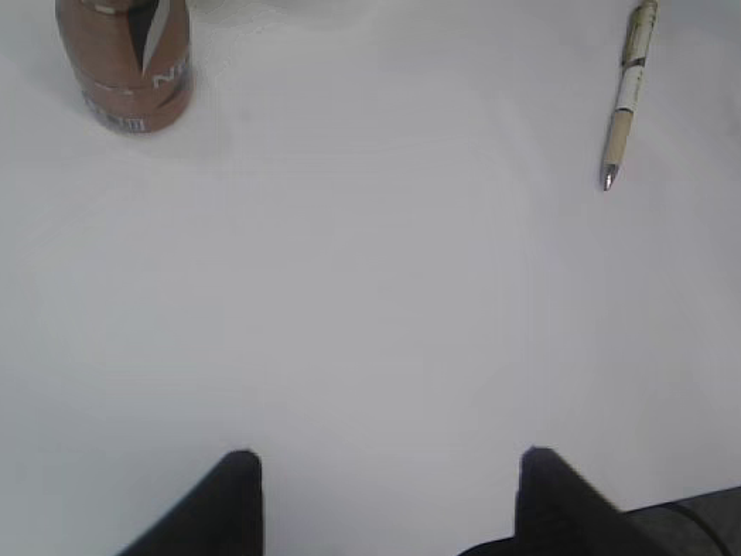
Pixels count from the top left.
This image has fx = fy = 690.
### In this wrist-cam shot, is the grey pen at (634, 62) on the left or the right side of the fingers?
right

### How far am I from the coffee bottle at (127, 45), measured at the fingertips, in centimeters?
about 25.3 cm

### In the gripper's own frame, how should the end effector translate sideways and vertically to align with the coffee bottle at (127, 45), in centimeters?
left 10.9 cm, up 7.3 cm

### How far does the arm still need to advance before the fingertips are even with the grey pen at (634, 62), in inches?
about 15.4 in

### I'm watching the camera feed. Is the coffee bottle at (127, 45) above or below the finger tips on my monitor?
above

